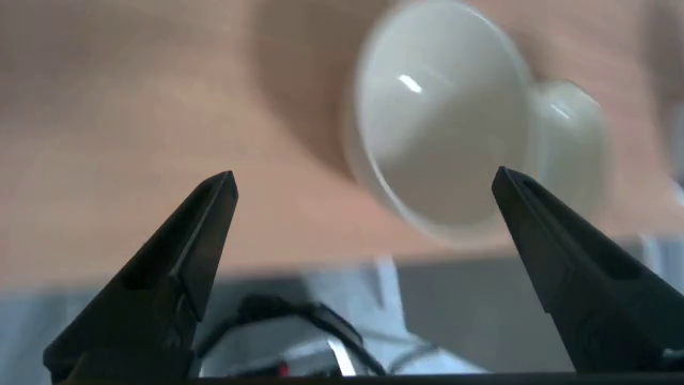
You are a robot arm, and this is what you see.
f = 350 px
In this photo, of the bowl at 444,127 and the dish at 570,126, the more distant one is the dish.
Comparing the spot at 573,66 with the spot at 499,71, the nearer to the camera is the spot at 499,71.
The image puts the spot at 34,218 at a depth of 18 cm.
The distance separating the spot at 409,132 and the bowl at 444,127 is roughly 3 cm.
